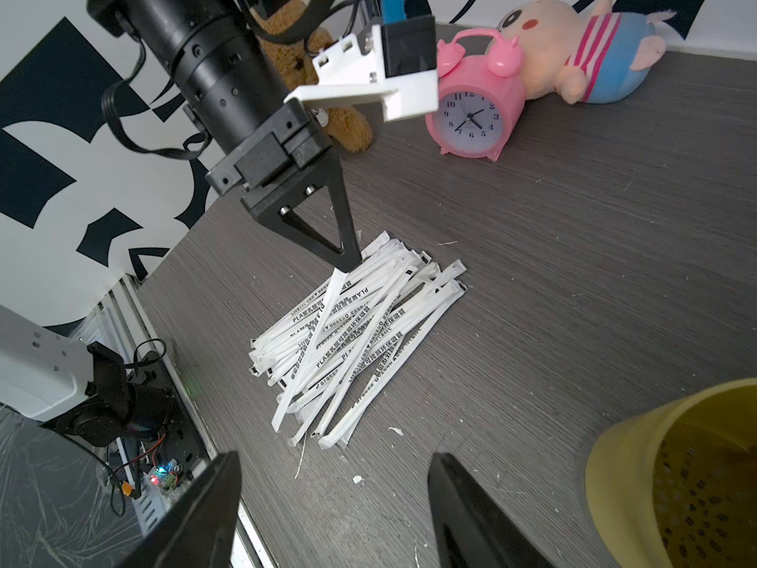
Relative to the gripper, is the yellow cup on the left?
=> Nope
I need to center on the pink alarm clock. Shift left or right?
=> Right
What vertical offset, in the gripper frame, lies between the pink alarm clock and the gripper's approach axis?
=> Up 4.5 inches
Up or down in the image to point at the yellow cup?
=> Down
